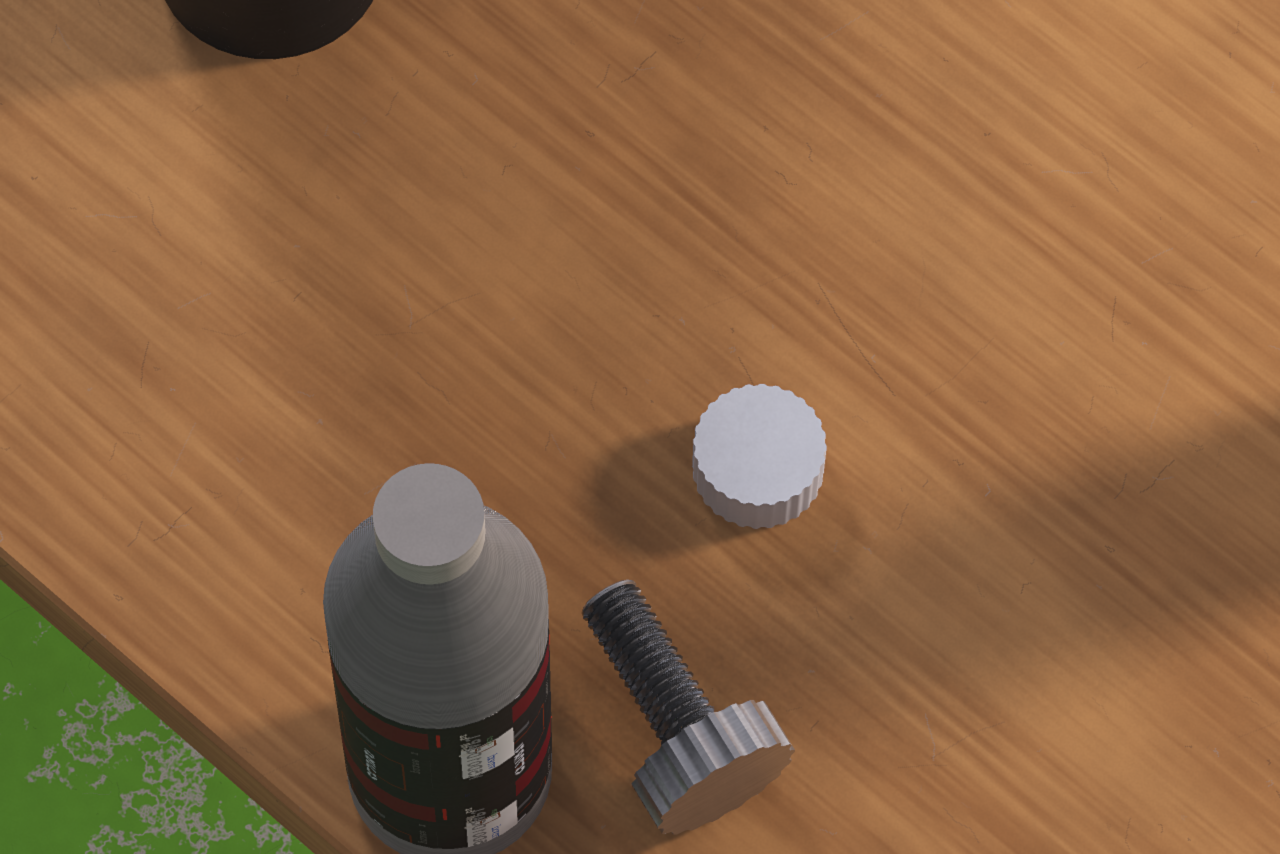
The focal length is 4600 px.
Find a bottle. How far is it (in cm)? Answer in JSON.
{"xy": [441, 668], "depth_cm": 126.8}
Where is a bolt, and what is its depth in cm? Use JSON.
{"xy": [692, 735], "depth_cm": 137.1}
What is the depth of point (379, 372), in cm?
147.1
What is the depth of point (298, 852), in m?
2.188
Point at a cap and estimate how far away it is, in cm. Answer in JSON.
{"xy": [759, 456], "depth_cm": 143.9}
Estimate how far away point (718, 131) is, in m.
1.508
